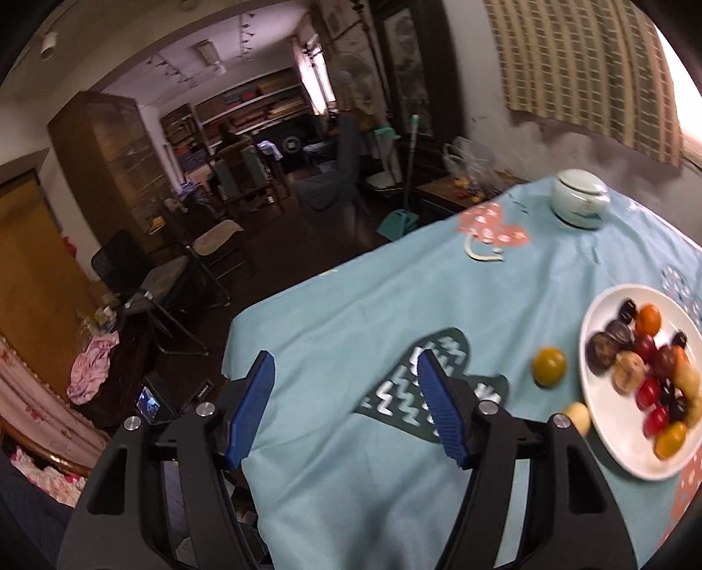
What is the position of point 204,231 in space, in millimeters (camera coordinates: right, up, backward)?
(-1537, 588, -2556)

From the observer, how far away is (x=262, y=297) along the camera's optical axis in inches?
71.13

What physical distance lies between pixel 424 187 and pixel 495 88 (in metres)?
0.724

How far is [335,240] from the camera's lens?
83.33 inches

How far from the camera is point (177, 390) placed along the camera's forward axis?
52.01 inches

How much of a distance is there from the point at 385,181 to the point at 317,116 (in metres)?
2.449

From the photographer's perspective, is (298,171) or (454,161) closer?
(454,161)

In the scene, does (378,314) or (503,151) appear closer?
(378,314)

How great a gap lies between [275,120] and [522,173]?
13.588 ft

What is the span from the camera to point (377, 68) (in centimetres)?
145.7

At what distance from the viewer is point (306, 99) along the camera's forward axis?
3778 mm

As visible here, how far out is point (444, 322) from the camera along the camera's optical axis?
1.033ft

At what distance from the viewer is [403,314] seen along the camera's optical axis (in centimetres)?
34.1

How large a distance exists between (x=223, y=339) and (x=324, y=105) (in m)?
3.397

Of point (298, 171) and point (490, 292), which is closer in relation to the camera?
point (490, 292)

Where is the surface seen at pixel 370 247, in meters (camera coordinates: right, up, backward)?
(0.161, 0.276, -1.911)

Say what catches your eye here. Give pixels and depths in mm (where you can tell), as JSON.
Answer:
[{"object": "teal tablecloth", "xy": [395, 307], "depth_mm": 355}, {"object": "white plate", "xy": [615, 443]}, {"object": "pale round fruit", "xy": [577, 414]}, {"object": "pale green lidded jar", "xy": [578, 199]}, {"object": "yellow-green fruit", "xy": [549, 361], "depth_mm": 205}]

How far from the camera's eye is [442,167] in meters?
1.428
